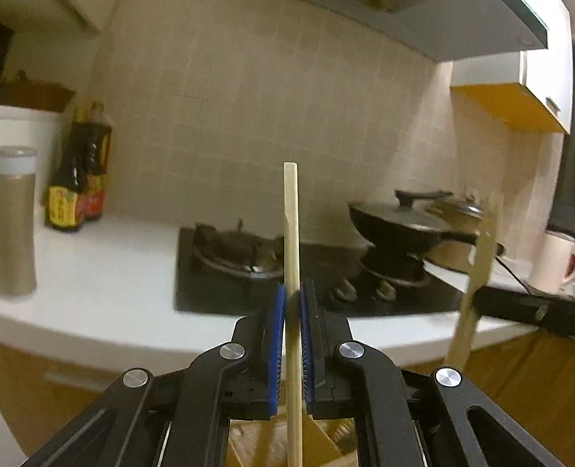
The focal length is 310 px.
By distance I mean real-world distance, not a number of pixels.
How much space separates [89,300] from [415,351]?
524mm

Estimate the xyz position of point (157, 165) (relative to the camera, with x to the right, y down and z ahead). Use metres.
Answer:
(-0.367, -0.187, 0.804)

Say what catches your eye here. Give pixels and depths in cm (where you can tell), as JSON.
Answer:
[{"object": "white kitchen counter", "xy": [102, 284], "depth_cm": 42.2}, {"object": "metal flask", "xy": [12, 223]}, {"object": "wooden chopstick", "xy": [293, 234], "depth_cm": 13.5}, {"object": "black pan", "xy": [400, 226], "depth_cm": 67.3}, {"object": "slatted wooden utensil holder", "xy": [324, 446], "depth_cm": 23.5}, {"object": "gas hob", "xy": [244, 269], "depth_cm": 60.2}]

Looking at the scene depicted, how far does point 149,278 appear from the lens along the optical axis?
1.599ft

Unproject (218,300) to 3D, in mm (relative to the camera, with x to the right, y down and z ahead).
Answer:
(-108, 107, 477)

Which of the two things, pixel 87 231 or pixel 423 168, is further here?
pixel 423 168

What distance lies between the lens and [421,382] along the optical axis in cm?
6.9

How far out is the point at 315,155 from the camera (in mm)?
938

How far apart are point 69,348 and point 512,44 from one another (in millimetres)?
1207

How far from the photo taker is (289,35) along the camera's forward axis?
2.612ft

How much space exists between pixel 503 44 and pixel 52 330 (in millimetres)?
1213

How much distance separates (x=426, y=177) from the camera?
42.97 inches

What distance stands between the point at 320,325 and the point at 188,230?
73.5 centimetres

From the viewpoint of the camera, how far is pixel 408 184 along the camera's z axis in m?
1.075

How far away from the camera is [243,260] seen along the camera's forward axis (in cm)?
62.4

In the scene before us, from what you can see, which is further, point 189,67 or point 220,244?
point 189,67

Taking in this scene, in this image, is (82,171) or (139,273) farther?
(82,171)

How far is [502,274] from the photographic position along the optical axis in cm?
98.2
